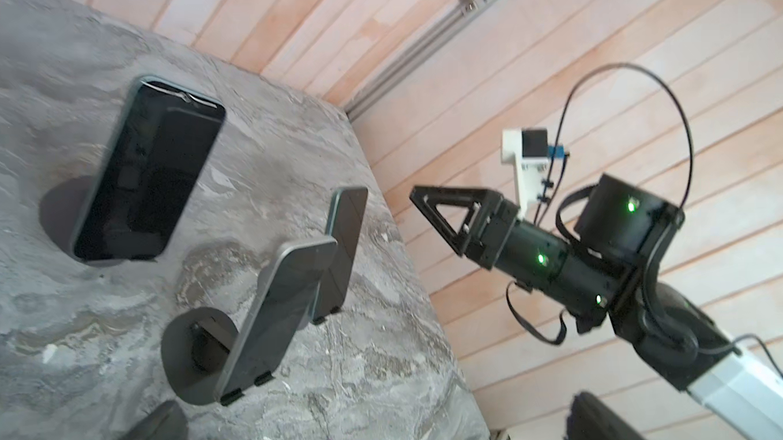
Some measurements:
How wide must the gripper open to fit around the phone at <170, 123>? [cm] Around 6.5cm, I'd say.
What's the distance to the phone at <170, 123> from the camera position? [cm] Somewhere near 27.6cm.
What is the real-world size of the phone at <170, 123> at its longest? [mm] 137mm.
